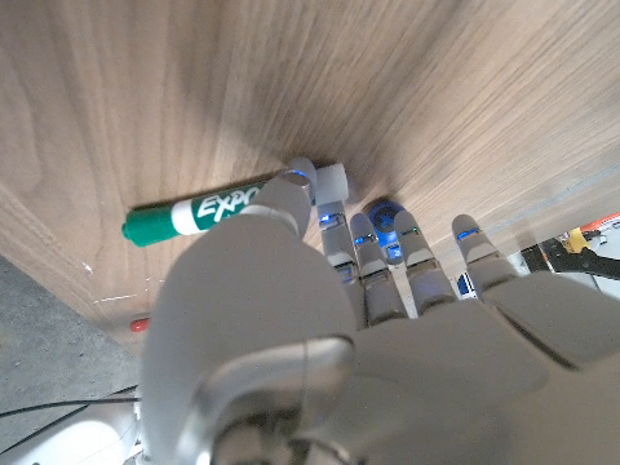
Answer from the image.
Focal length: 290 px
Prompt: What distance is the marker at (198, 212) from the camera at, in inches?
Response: around 6.0 inches

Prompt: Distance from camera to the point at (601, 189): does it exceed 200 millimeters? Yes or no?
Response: yes

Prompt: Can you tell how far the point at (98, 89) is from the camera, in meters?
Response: around 0.097 meters

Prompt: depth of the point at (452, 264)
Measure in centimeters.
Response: around 53.5 centimeters

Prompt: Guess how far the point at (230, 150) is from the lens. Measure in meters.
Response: around 0.134 meters

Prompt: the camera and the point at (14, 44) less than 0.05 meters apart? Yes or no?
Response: no

